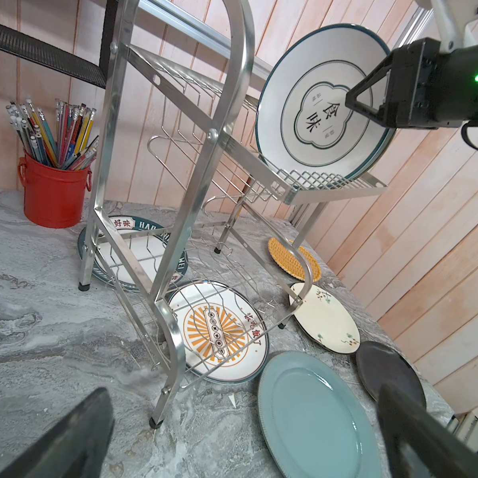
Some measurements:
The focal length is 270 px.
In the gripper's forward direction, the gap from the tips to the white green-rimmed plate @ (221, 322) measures 32.9 cm.
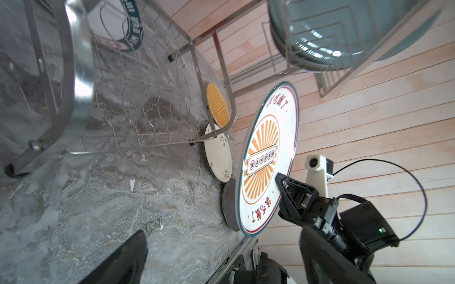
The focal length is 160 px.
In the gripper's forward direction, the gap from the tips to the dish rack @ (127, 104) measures 23.1 cm.
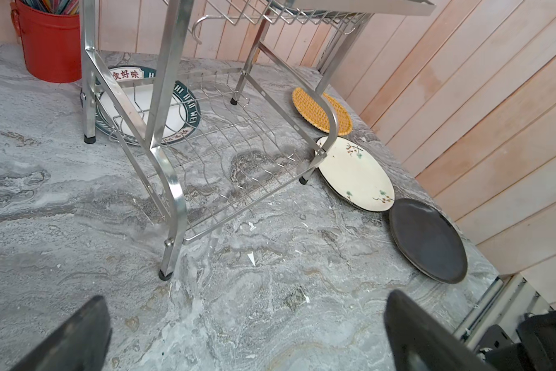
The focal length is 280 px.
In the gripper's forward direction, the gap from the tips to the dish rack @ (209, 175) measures 34.4 cm.
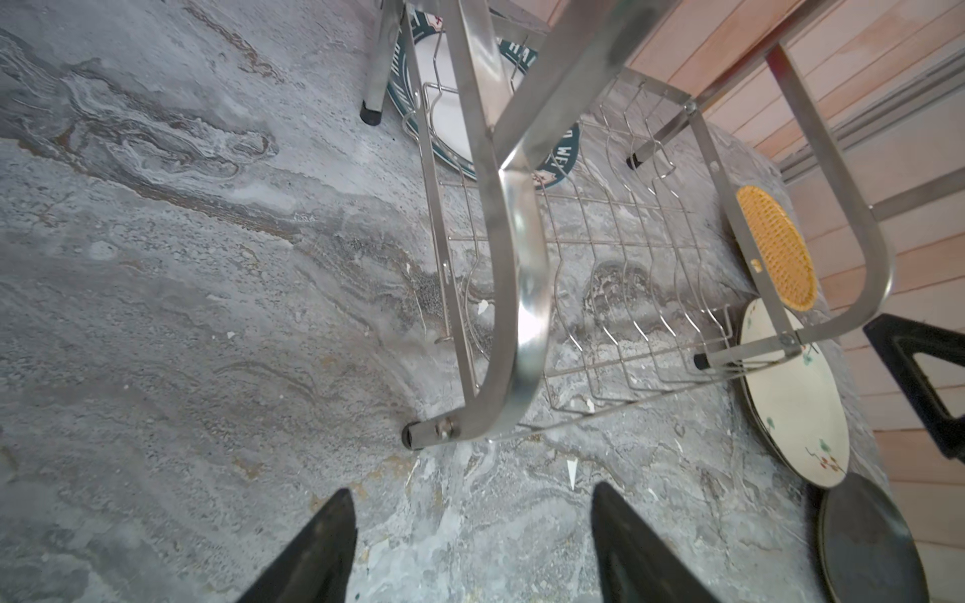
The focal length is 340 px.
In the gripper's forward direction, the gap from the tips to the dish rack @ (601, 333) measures 20.0 cm.
